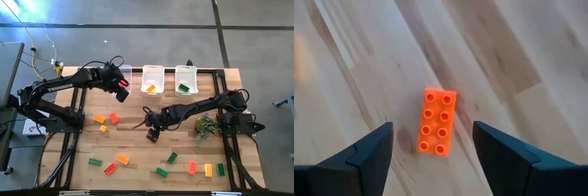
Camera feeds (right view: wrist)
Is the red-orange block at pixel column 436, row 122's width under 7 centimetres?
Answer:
yes
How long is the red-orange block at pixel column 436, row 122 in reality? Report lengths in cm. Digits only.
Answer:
6.3
